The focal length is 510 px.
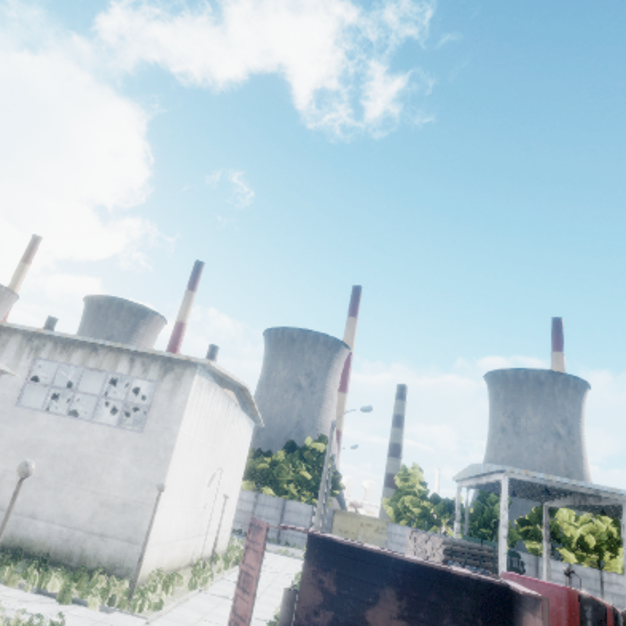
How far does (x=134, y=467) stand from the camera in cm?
1968

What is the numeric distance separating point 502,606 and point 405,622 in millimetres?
2379

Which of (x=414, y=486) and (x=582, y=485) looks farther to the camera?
(x=414, y=486)

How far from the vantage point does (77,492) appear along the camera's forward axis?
19443mm

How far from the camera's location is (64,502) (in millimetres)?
19344

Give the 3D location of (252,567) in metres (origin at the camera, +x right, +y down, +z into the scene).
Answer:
(-1.67, 6.66, 14.21)

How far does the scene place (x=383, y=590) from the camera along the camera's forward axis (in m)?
13.8

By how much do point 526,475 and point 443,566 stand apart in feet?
75.8

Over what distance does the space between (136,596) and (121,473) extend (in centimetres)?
446

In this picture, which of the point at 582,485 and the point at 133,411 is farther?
the point at 133,411

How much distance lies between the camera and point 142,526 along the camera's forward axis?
19002 mm

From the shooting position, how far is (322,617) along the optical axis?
47.0ft

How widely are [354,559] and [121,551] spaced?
9.20 metres

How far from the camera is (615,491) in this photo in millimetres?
32629

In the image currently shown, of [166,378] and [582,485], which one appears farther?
[582,485]

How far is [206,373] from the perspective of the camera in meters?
22.4

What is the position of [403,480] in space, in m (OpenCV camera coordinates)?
(11.96, 22.29, 72.70)

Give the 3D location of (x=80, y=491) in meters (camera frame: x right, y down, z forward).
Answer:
(-8.79, 6.61, 19.46)

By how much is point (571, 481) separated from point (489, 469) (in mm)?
4696

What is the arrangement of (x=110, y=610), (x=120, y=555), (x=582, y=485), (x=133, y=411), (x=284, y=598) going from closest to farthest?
(x=110, y=610), (x=284, y=598), (x=120, y=555), (x=582, y=485), (x=133, y=411)

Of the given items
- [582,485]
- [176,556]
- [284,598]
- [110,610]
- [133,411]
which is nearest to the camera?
[110,610]

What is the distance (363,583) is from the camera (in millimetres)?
14083

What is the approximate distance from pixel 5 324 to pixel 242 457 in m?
17.7
